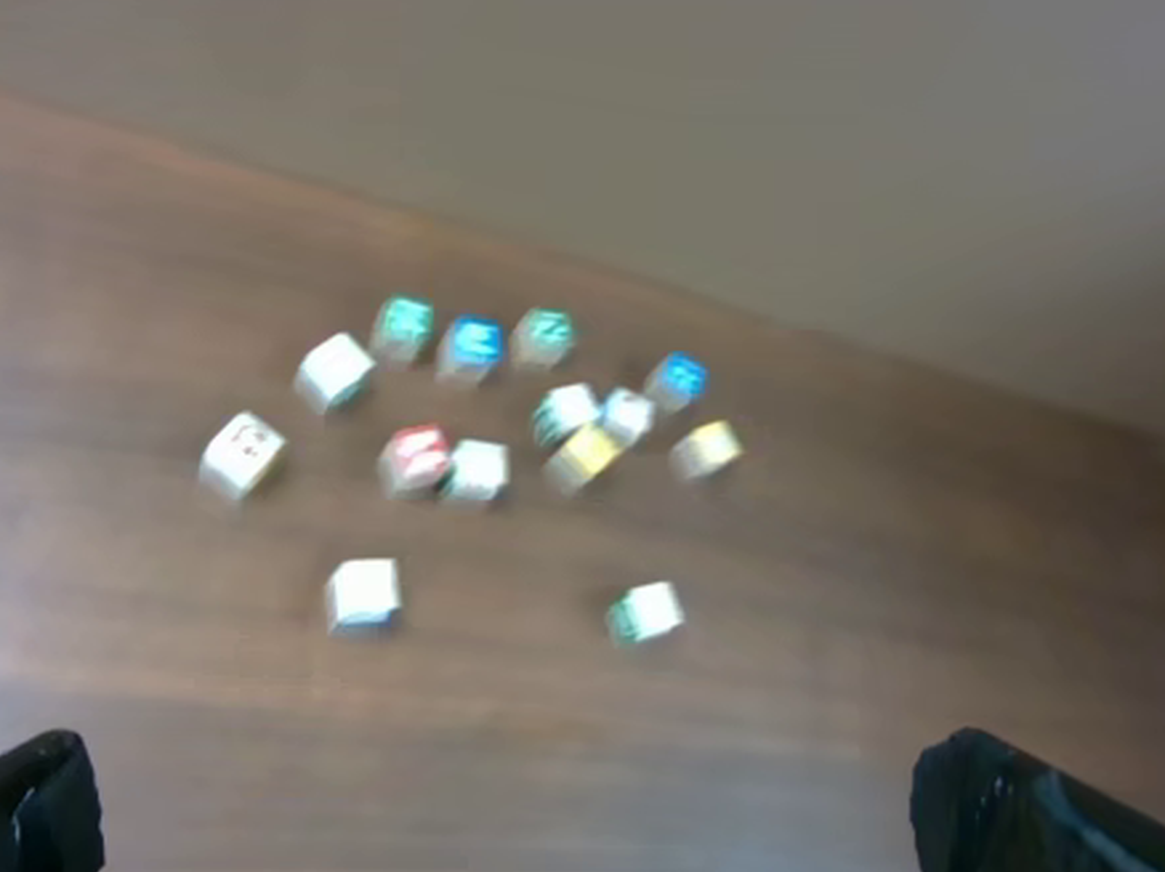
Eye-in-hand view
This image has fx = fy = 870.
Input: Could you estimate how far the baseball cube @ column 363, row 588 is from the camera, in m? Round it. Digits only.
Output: 0.50
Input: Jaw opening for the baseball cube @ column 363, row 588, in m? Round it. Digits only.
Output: 0.04
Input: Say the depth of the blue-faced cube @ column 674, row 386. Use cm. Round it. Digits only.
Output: 66
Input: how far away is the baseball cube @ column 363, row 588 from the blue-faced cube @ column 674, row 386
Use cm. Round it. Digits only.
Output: 30
